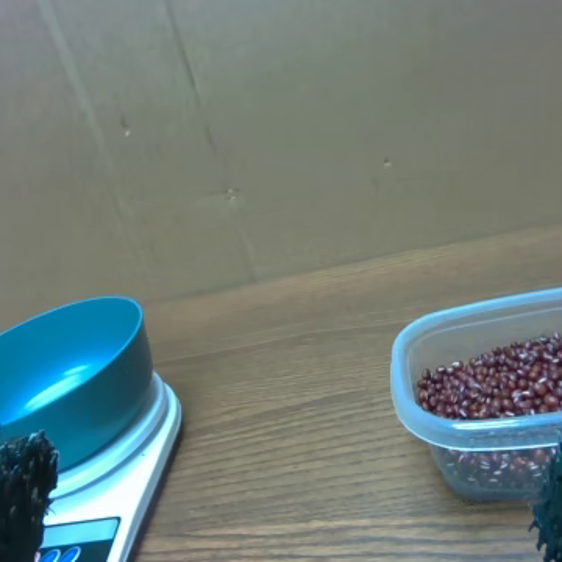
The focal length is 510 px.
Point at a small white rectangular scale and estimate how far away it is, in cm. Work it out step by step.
Pixel: (106, 490)
Endpoints: (83, 460), (156, 494)
Apparent size = √((156 − 83)² + (494 − 460)²) = 81 px
Actual size ≈ 5.7 cm
Distance = focal length × actual size ÷ apparent size = 510 × 5.7 ÷ 81 = 35.9 cm
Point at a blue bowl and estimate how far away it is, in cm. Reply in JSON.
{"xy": [56, 377], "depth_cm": 44.7}
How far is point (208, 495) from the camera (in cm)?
35.0
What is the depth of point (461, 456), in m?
0.264
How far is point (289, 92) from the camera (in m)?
0.564
